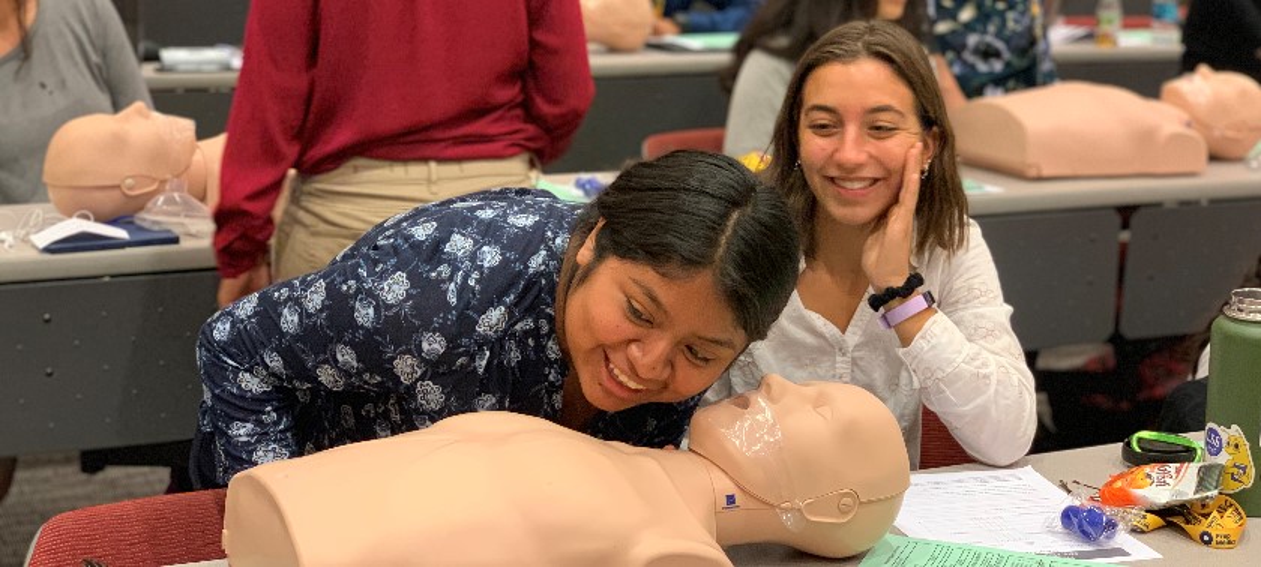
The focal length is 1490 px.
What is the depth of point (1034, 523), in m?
1.677
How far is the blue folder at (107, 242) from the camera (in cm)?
256.8
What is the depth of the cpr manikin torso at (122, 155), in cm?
265.4
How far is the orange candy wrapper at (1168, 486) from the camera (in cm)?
164.6
